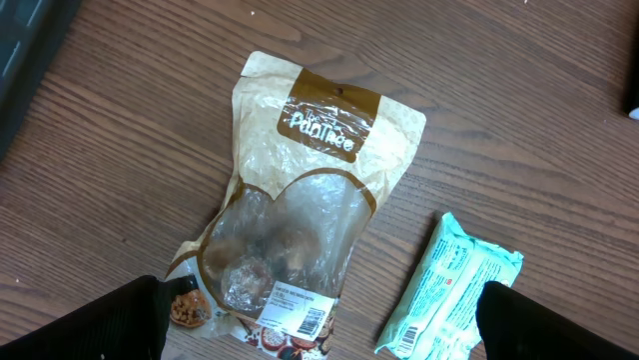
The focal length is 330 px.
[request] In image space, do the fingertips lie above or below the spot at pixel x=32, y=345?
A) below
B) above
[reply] B
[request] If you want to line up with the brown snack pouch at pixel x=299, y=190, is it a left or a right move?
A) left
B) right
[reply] A
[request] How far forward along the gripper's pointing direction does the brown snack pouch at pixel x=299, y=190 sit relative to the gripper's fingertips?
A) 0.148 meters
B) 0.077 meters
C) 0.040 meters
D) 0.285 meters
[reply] A
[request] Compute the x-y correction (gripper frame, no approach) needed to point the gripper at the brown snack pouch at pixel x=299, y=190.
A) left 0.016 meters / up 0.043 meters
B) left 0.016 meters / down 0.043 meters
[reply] B
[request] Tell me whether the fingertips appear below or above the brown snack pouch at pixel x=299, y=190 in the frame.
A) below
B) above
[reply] A
